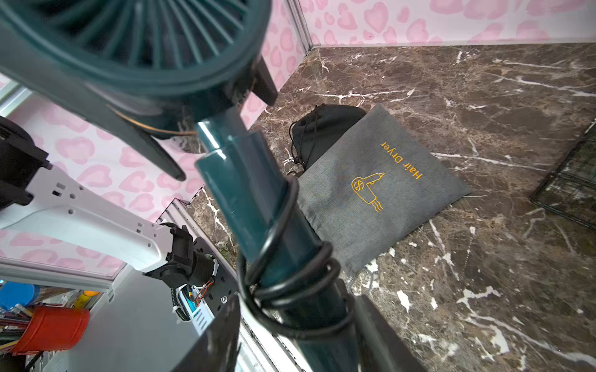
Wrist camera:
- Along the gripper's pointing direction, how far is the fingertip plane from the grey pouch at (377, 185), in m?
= 0.285
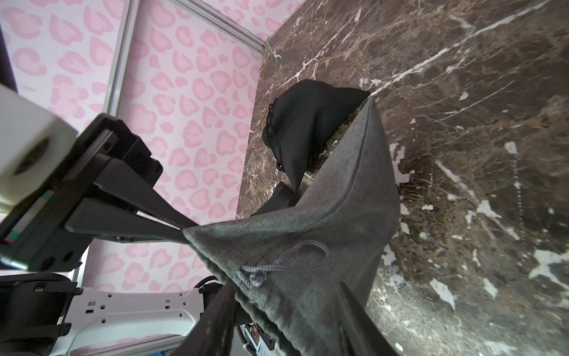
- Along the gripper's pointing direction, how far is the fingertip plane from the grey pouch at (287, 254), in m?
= 0.044
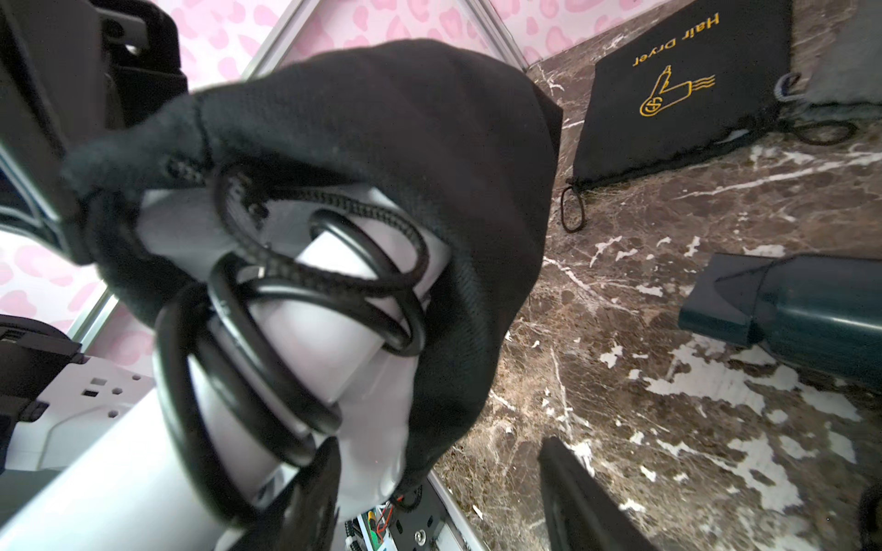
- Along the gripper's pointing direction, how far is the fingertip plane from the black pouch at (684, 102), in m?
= 0.335
